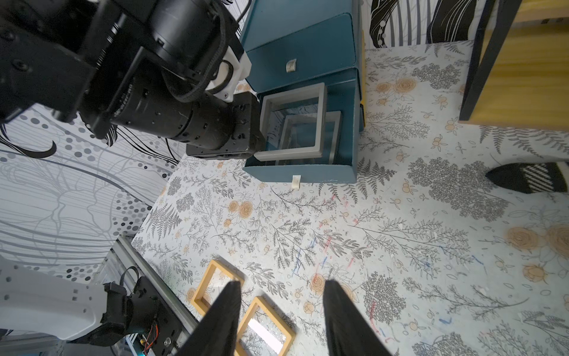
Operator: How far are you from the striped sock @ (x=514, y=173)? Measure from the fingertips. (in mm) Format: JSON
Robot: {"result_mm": 370}
